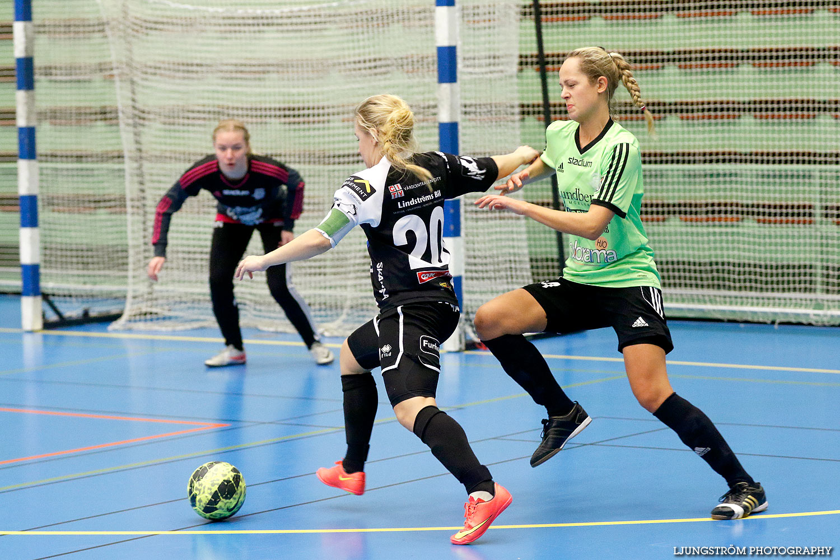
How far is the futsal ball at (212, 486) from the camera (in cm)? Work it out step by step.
Edges: (187, 489), (245, 489)
True size ≈ 20.3 cm
Size in the image = 245 - 187 = 58 px
Focal length ≈ 2100 px
Depth = focal length * true size / size in the image = 2100 * 20.3 / 58 = 735.0 cm
